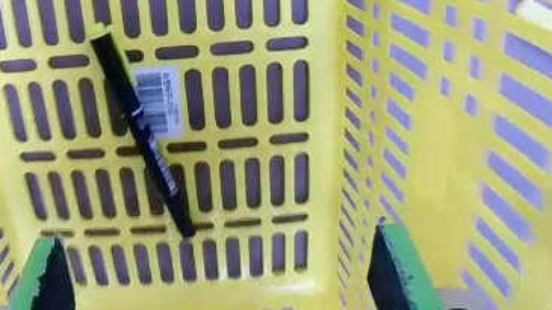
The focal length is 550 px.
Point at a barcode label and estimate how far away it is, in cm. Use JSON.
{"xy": [159, 83], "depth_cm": 27.7}
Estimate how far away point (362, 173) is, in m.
0.257
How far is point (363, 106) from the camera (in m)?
0.247
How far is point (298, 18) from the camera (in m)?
0.269
